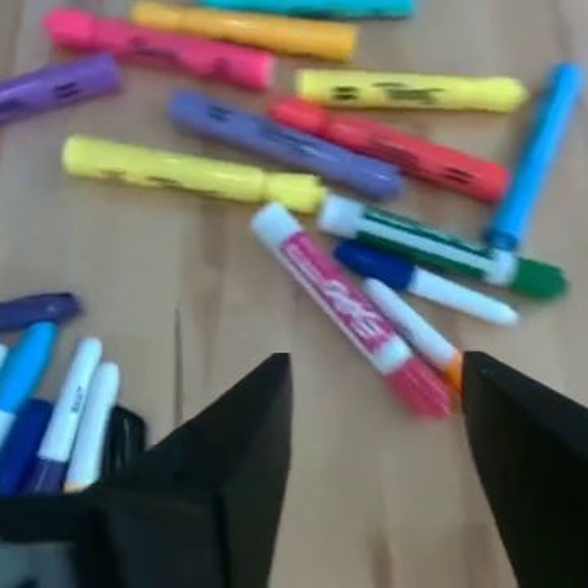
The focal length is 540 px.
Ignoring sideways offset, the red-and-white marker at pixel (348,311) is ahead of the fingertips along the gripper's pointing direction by 119 mm.
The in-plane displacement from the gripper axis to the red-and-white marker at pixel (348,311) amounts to 5 mm to the left and 33 mm down.
